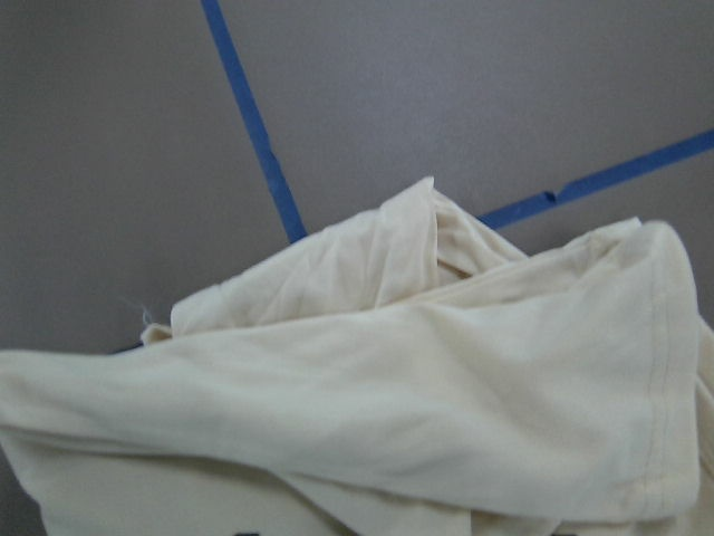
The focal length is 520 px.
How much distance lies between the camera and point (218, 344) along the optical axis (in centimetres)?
23.5

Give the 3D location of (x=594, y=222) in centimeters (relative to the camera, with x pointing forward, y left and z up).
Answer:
(26.0, -11.9, 2.2)

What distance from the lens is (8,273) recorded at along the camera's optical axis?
27.4 centimetres

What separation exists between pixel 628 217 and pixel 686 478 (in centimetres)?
12.2

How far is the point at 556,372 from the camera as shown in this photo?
0.217m

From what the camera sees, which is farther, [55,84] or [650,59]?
[55,84]

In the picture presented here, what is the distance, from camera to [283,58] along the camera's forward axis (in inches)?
12.01

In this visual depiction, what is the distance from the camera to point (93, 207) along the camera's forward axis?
28.3cm

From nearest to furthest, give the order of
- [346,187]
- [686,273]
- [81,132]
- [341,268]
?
[686,273] → [341,268] → [346,187] → [81,132]

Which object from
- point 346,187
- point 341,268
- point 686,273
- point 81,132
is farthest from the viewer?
point 81,132

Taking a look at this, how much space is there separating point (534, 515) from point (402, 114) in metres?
0.207

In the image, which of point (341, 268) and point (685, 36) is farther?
point (685, 36)

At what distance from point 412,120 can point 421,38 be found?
5.5cm

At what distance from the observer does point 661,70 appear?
285 mm

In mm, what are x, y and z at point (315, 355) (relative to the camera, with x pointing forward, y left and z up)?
(232, 19, -40)

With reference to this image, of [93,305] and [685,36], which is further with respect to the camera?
[685,36]

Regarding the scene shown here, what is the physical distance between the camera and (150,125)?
0.974 feet

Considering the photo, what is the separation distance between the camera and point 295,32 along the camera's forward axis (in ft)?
1.019

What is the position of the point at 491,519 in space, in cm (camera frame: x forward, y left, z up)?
(21.3, -5.5, -10.5)

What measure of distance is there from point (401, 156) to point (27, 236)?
0.208 meters

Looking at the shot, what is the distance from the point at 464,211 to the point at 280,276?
0.322ft

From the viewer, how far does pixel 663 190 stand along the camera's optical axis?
26.3cm

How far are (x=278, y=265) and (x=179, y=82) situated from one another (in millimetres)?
138
